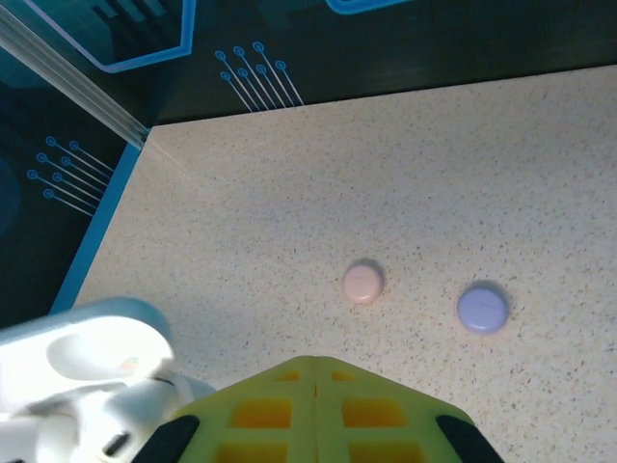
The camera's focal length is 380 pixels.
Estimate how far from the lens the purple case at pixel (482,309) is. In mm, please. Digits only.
388
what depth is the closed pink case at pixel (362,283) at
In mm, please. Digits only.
454
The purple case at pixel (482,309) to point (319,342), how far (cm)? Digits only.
19.2
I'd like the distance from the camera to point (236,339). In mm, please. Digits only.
516
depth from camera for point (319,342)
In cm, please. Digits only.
46.5
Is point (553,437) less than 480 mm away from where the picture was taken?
yes
